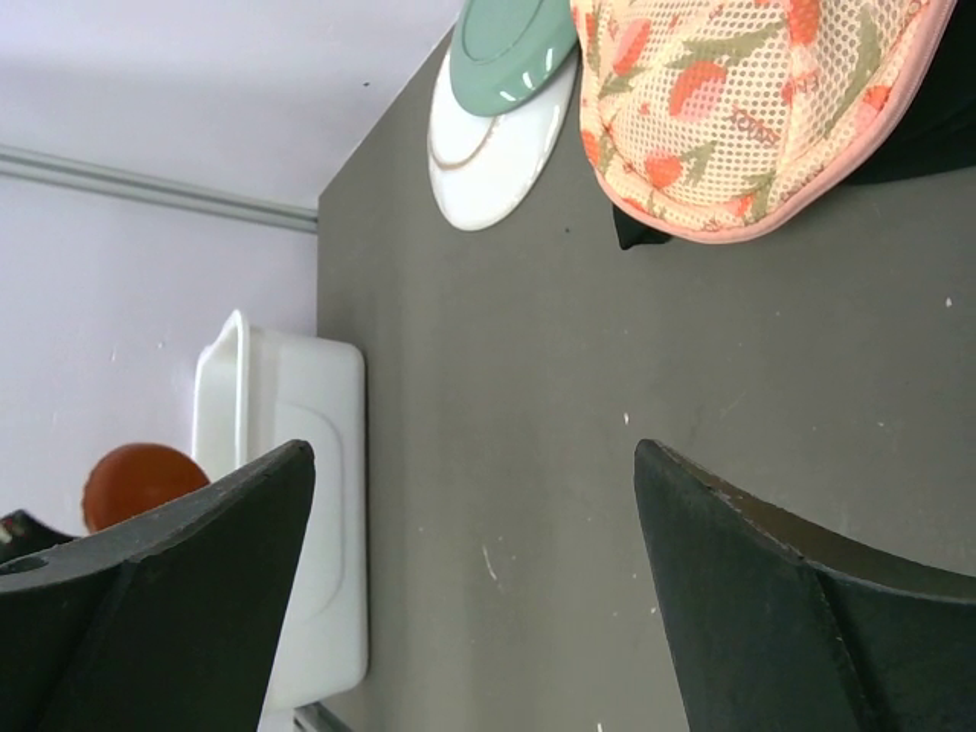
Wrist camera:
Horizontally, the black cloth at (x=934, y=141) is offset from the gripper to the right.
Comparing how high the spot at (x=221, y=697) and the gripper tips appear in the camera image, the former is lower.
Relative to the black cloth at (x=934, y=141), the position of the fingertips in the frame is lower.
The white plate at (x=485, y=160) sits 47 cm from the camera.
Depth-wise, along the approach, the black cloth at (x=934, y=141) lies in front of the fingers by 12 cm.
